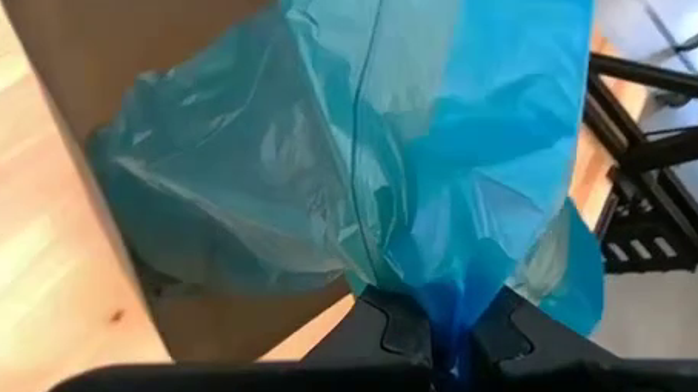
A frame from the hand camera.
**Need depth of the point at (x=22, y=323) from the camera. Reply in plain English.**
The point at (x=22, y=323) sits about 37.7 cm away.

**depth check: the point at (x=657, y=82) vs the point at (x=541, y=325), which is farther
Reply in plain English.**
The point at (x=657, y=82) is more distant.

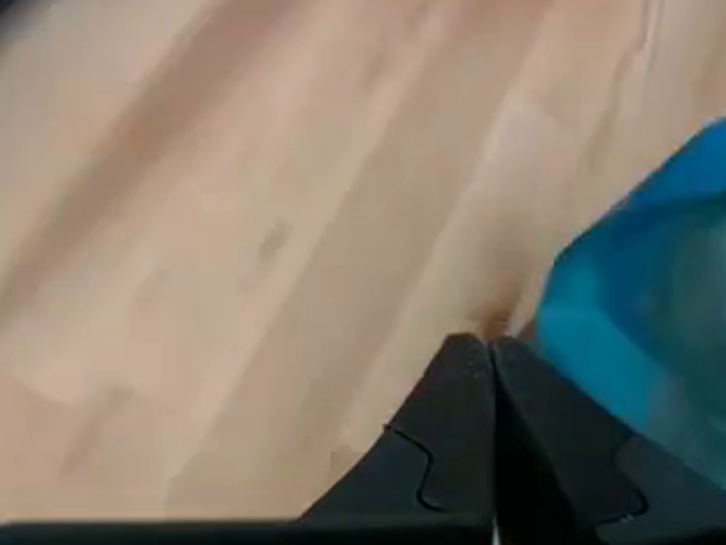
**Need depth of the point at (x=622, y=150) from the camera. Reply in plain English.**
The point at (x=622, y=150) sits about 36.5 cm away.

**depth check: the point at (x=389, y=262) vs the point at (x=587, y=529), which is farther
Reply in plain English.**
The point at (x=389, y=262) is more distant.

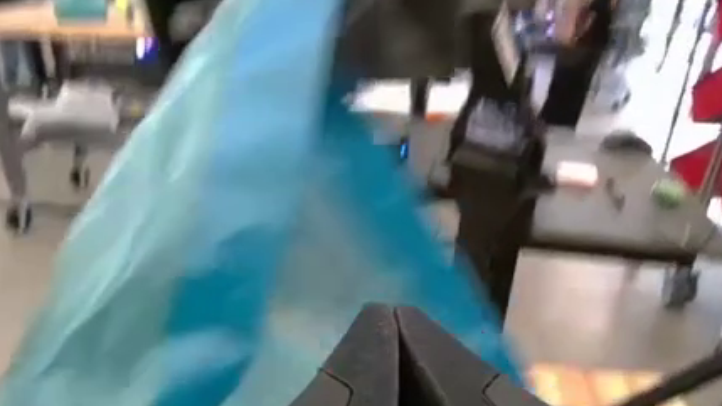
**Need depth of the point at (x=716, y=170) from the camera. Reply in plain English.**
The point at (x=716, y=170) sits about 211.4 cm away.

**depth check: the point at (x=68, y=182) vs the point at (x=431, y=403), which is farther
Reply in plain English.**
The point at (x=68, y=182) is more distant.

